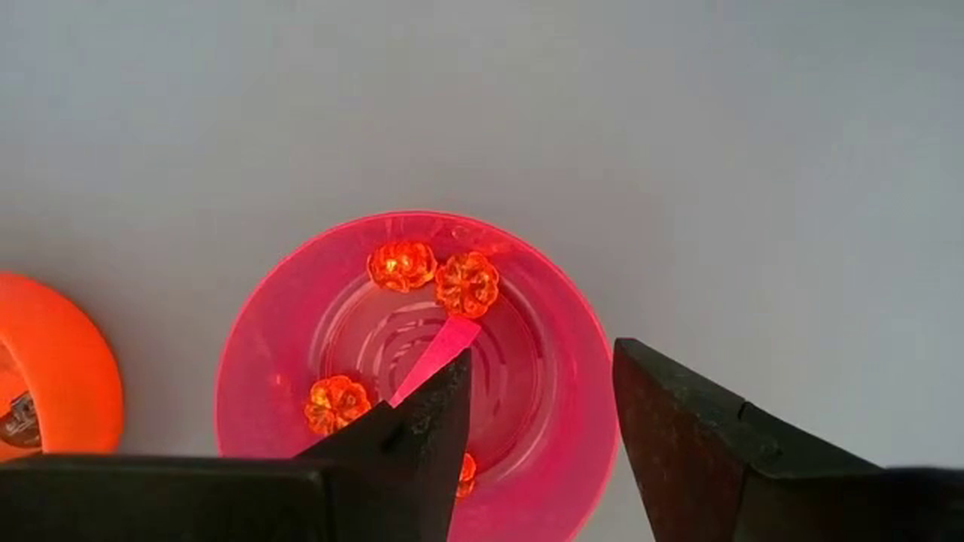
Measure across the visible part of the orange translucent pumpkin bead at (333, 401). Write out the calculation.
True size: about 2.2 cm
Edge pixels: (306, 416), (363, 387)
Size in pixels = sqrt((363 - 306)^2 + (416 - 387)^2) = 64 px
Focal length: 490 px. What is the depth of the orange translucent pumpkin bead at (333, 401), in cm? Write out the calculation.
Depth = focal length * true size / size in pixels = 490 * 2.2 / 64 = 16.8 cm
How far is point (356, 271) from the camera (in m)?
0.17
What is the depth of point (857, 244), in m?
0.19
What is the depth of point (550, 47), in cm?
18.2
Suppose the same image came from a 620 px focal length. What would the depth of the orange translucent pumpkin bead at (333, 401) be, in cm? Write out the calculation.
Depth = focal length * true size / size in pixels = 620 * 2.2 / 64 = 21.3 cm
